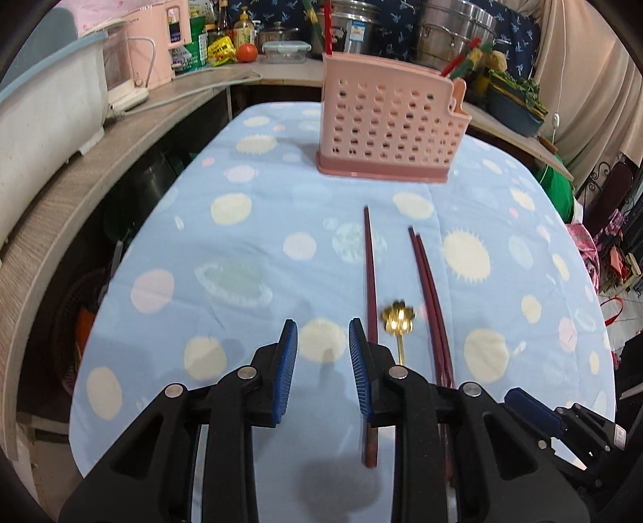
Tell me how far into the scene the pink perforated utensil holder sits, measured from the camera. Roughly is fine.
24 cm
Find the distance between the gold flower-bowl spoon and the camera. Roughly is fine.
18 cm
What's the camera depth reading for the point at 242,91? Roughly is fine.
56 cm
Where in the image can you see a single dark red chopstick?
370,274
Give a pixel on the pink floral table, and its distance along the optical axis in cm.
I can't tell, because I don't see any pink floral table.
